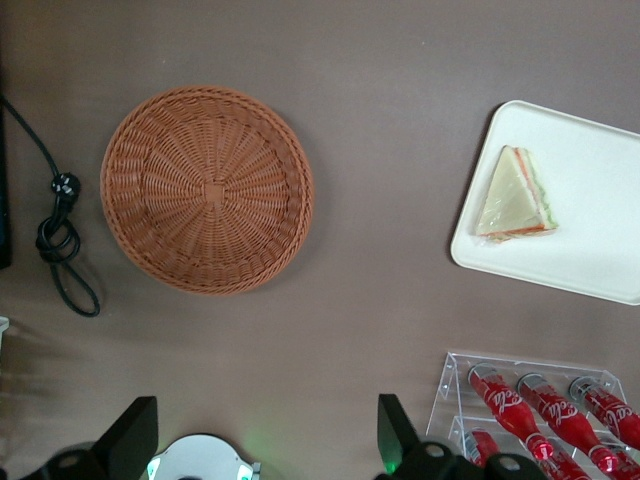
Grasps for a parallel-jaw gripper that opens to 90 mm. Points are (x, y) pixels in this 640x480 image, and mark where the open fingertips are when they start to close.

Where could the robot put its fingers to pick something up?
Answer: [[64, 219], [68, 161]]

